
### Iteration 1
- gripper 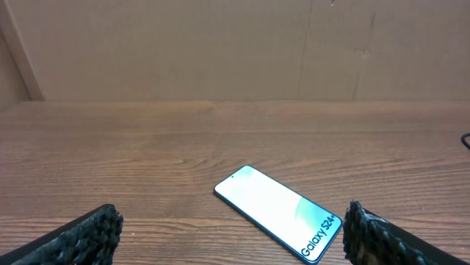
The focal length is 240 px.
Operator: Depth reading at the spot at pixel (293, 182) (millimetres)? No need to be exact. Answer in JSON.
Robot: {"result_mm": 356}
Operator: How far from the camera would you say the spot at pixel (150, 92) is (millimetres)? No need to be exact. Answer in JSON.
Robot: {"result_mm": 619}
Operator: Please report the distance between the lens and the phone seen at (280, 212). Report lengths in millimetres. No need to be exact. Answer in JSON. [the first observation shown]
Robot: {"result_mm": 298}

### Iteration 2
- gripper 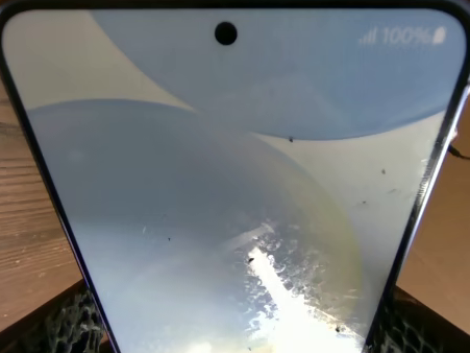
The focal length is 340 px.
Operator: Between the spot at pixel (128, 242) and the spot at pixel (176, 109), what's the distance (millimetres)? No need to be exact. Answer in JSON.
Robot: {"result_mm": 34}
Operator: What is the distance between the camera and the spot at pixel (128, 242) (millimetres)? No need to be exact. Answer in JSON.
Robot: {"result_mm": 77}
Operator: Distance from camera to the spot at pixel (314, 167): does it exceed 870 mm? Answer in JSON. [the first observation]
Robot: {"result": false}
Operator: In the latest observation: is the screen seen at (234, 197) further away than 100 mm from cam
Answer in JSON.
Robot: {"result": false}

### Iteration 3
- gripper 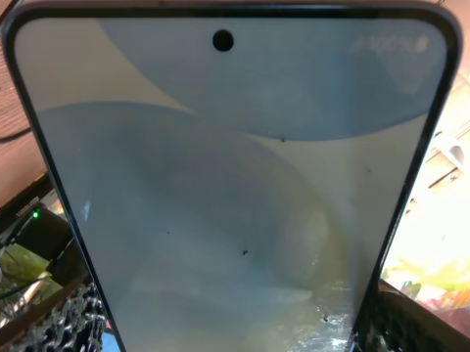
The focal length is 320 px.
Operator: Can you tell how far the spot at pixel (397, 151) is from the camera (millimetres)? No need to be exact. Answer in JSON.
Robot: {"result_mm": 61}
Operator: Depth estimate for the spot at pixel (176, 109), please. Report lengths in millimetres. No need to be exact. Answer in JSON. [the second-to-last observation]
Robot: {"result_mm": 61}
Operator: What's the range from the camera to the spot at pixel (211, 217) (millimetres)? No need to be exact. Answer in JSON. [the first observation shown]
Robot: {"result_mm": 302}
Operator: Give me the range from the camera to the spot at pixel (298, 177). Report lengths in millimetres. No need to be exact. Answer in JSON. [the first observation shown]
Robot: {"result_mm": 364}
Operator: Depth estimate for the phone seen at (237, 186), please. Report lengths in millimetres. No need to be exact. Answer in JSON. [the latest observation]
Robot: {"result_mm": 67}
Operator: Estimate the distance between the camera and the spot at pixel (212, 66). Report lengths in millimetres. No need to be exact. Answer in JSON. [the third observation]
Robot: {"result_mm": 55}
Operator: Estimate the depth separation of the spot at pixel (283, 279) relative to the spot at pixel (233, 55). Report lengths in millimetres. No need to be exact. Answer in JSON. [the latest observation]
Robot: {"result_mm": 25}
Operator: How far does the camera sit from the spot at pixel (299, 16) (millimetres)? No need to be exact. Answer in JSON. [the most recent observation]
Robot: {"result_mm": 51}
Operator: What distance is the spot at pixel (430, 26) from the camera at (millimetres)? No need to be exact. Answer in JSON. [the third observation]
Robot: {"result_mm": 50}
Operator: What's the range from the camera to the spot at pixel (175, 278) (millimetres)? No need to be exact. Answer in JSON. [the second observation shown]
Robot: {"result_mm": 82}
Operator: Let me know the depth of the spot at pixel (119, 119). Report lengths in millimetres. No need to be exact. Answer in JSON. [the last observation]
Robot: {"result_mm": 61}
